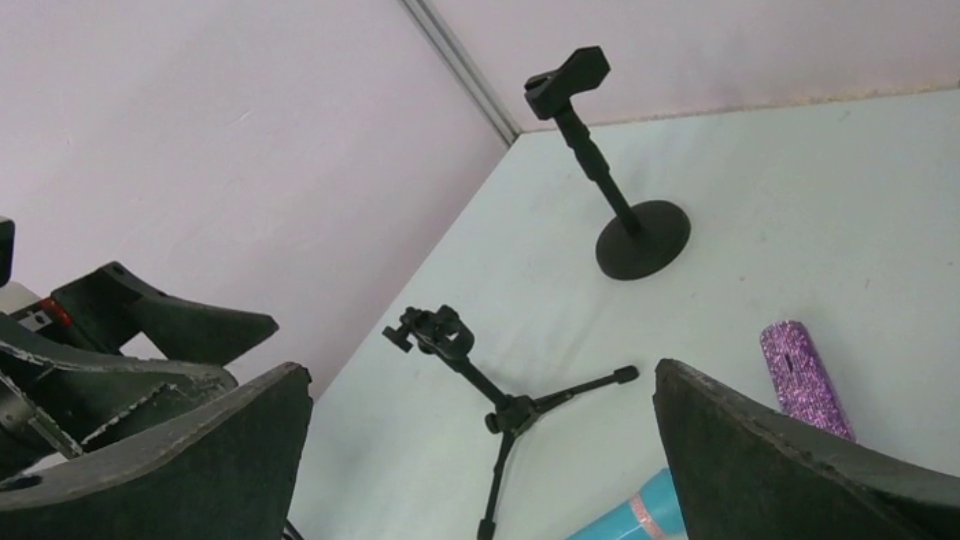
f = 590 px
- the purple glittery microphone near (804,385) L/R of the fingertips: right
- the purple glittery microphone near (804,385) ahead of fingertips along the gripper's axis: 14.1 cm
